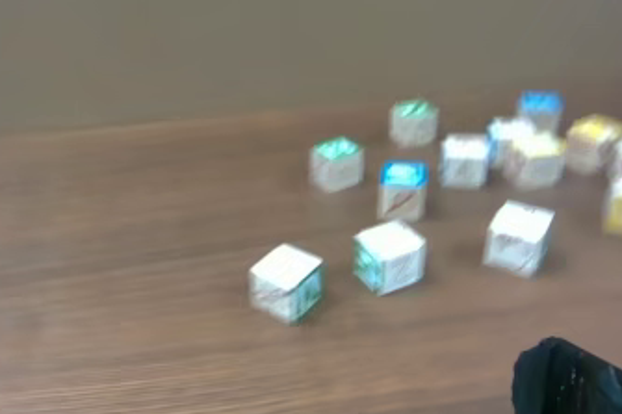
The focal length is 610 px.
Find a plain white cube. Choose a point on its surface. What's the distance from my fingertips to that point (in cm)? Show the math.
Where the fingertips would meet: pixel (235, 370), depth ≈ 9.5 cm
Plain white cube: pixel (390, 245), depth ≈ 37.1 cm
Ahead = object depth − fingertip depth = 37.1 − 9.5 = 27.6 cm
Right of the fingertips ≈ 9.3 cm
Down from the fingertips ≈ 2.1 cm
Distance = √(ahead² + right² + down²) = √(27.6² + 9.3² + 2.1²) = 29.2 cm
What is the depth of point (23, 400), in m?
0.315
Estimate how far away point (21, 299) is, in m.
0.388
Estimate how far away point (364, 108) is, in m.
0.632
